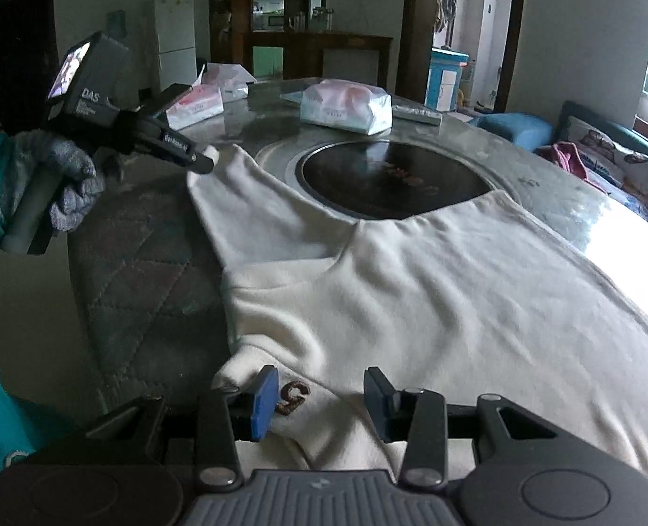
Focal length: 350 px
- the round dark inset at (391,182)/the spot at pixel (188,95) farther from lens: spot at pixel (188,95)
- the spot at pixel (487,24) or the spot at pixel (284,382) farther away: spot at pixel (487,24)
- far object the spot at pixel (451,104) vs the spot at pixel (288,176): spot at pixel (451,104)
